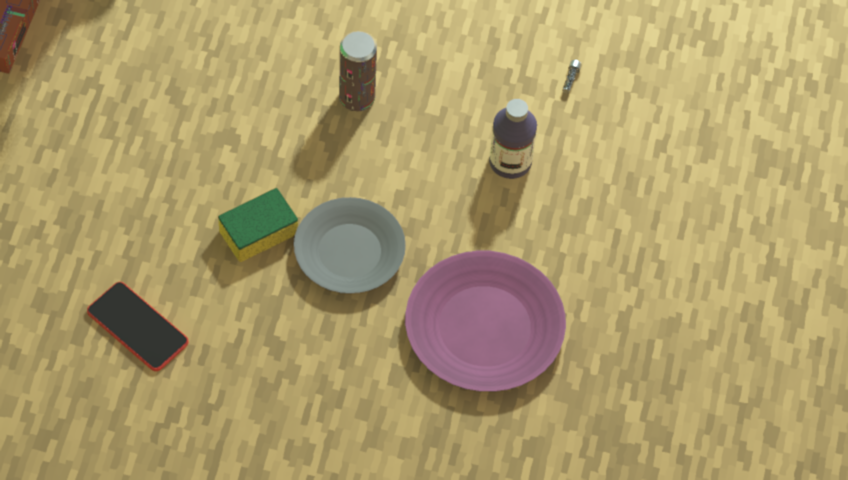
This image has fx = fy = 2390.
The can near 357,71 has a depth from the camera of 3.39 m.
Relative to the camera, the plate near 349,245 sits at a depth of 3.36 m.
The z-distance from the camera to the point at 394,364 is 3.27 m.
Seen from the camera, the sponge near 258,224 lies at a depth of 3.33 m.
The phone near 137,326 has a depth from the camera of 3.27 m.
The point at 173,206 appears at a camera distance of 3.39 m.
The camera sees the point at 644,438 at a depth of 3.23 m.
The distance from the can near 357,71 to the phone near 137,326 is 0.48 m.
